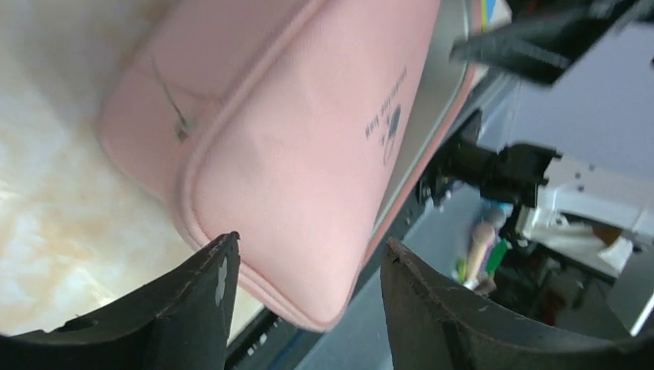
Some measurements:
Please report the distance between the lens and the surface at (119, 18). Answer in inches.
Roughly 8.3 inches from the viewpoint.
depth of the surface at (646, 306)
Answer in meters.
I'd say 1.078 meters.
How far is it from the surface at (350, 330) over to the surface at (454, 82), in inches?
Somewhere around 16.3 inches.
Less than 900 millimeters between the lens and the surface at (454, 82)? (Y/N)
Y.
